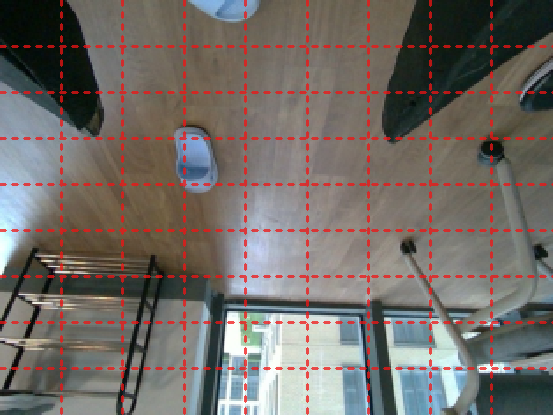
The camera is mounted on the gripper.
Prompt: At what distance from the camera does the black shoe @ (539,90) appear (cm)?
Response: 64.5 centimeters

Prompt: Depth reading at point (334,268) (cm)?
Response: 147.6 centimeters

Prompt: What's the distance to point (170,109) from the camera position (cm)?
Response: 73.7 centimeters

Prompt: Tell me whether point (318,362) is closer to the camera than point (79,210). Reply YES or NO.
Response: NO

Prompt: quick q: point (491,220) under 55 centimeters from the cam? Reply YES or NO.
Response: NO

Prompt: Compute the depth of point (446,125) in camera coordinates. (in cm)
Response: 76.1 centimeters

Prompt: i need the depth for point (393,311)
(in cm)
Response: 196.8 centimeters

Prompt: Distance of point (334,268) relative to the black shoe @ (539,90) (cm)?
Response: 99.8 centimeters

